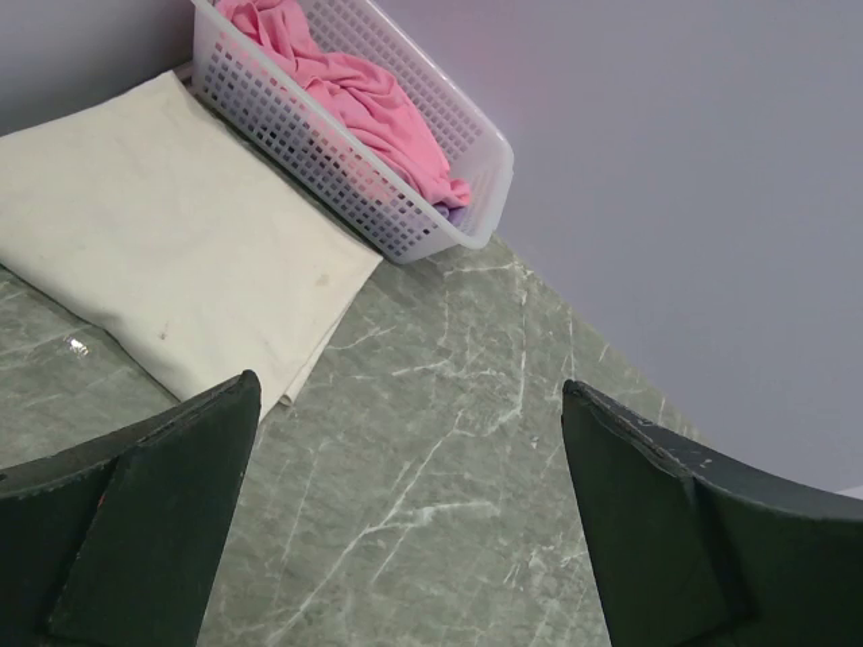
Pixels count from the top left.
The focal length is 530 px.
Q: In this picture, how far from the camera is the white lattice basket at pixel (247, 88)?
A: Maybe 460 mm.
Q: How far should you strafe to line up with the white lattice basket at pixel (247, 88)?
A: Around 159 mm to the left.
